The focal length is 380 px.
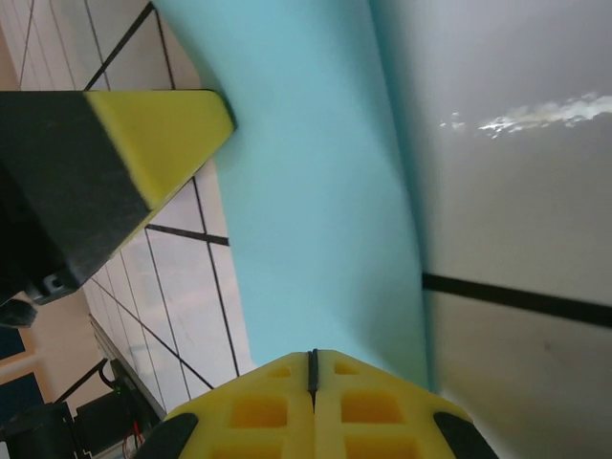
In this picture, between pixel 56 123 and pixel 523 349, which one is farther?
pixel 56 123

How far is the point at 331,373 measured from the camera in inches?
3.07

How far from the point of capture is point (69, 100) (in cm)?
9.8

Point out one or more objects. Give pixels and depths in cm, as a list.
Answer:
- sheet (316, 210): 10.7 cm

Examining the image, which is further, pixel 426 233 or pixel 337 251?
pixel 337 251

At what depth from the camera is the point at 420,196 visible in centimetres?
8.0

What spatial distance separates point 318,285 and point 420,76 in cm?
6.5

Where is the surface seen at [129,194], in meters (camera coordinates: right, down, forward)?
(-0.051, -0.011, 0.108)

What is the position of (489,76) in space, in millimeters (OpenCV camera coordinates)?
(31, -26, 63)

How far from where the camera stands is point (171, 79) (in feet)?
0.52

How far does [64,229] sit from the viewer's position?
0.11m

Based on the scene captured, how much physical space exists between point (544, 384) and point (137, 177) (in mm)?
109

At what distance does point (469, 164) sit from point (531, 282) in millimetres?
24

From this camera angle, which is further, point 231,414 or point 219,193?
point 219,193

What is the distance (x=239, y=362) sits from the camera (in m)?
0.19

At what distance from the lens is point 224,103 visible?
130 millimetres

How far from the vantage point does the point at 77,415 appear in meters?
0.46

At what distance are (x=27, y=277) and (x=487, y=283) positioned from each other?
0.422ft
